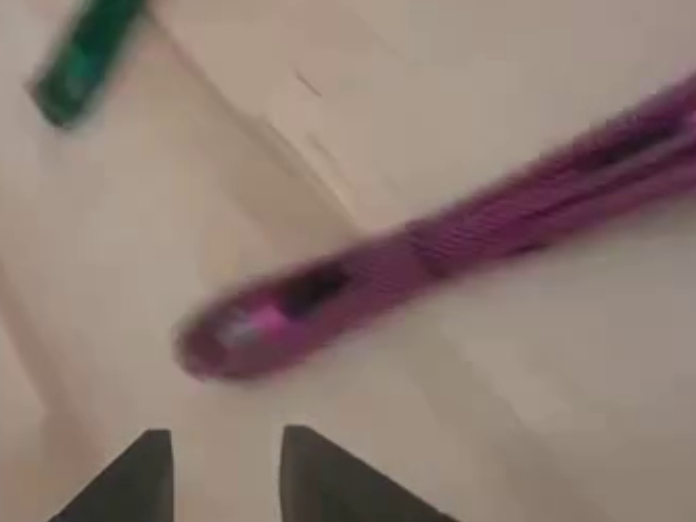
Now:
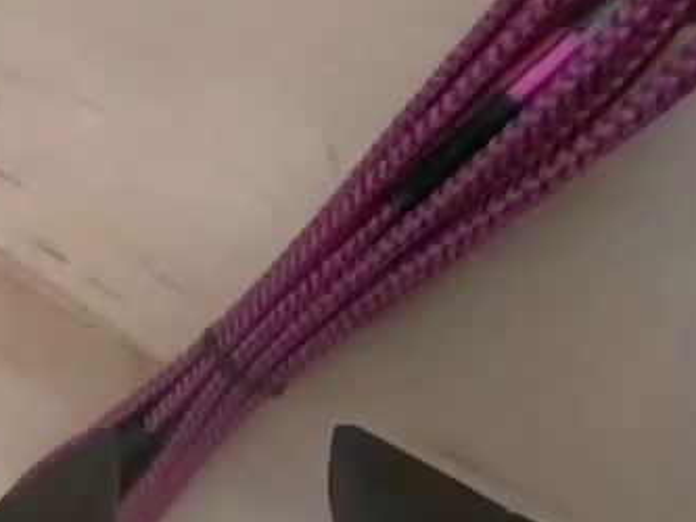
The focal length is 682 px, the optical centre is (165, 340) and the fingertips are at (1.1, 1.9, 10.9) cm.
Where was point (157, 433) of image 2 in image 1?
[337, 285]
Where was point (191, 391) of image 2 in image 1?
[376, 262]
